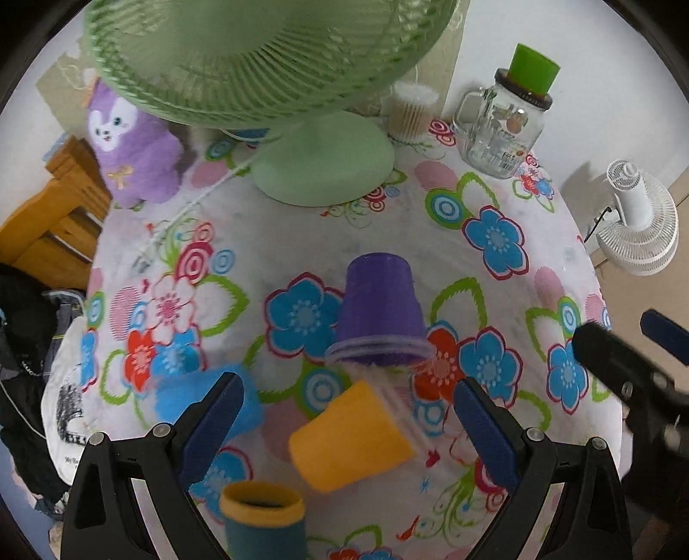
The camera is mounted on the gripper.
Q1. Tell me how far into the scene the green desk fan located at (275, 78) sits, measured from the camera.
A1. 101 millimetres

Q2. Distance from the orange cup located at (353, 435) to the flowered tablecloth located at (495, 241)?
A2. 246 millimetres

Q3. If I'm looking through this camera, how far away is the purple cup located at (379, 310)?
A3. 168 millimetres

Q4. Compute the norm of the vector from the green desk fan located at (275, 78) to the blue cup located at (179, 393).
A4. 207 millimetres

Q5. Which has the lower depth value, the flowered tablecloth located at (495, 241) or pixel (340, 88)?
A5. Pixel (340, 88)

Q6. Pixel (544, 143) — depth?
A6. 371 millimetres

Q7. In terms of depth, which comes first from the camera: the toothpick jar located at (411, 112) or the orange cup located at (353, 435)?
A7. The orange cup

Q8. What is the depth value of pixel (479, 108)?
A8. 236 millimetres

